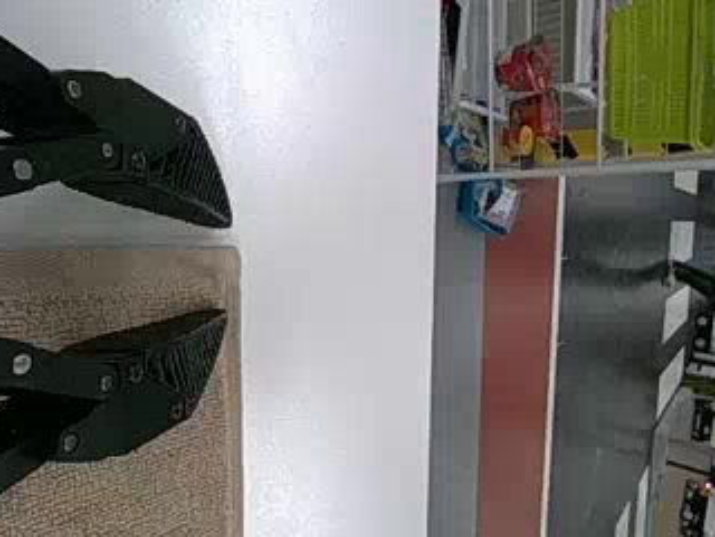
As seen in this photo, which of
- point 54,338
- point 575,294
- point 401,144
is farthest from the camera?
point 575,294

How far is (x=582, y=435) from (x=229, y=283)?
379.6cm

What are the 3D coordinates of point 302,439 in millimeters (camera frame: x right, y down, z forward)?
(-28, 88, 251)

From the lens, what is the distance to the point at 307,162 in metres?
0.238

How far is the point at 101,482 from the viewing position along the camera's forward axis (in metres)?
0.182

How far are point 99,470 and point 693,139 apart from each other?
117.9 centimetres

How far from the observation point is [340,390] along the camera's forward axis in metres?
0.269

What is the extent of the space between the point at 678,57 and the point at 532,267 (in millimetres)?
1666

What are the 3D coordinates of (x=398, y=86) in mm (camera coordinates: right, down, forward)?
(25, -107, 283)

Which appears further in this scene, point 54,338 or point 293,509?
point 293,509

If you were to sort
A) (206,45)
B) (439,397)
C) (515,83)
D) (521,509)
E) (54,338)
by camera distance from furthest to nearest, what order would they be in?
(521,509), (439,397), (515,83), (206,45), (54,338)

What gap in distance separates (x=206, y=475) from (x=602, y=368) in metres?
4.034

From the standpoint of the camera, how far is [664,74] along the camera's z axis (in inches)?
38.87

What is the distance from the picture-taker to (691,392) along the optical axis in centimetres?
699.4

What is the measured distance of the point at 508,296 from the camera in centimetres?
234.7

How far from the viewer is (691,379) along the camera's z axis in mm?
7111

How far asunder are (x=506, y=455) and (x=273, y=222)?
2644 mm

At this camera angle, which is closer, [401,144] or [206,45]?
[206,45]

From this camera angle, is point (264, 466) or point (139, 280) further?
point (264, 466)

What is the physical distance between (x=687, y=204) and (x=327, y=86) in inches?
292.04

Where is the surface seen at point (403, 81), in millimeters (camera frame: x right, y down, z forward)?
(28, -111, 286)

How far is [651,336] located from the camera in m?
4.971

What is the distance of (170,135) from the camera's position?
0.510ft
